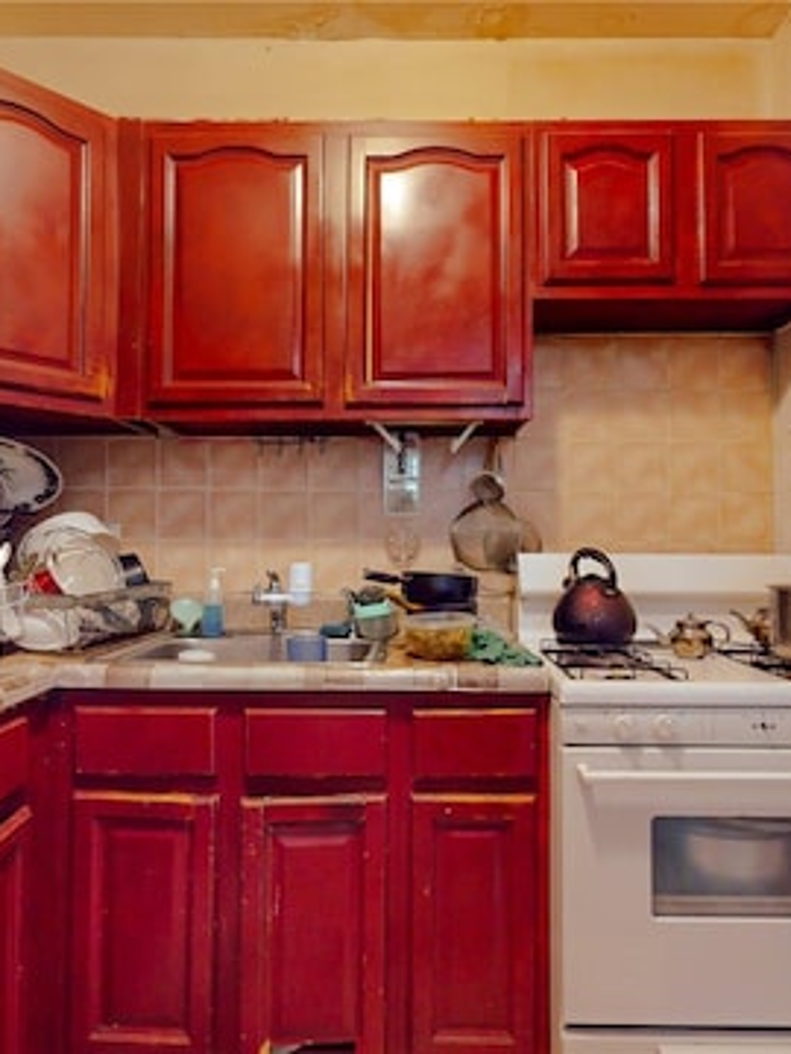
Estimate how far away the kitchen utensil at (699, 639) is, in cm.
153.2
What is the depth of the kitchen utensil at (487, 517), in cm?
188.1
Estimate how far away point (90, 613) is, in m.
1.61
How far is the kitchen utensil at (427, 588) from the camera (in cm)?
171.5
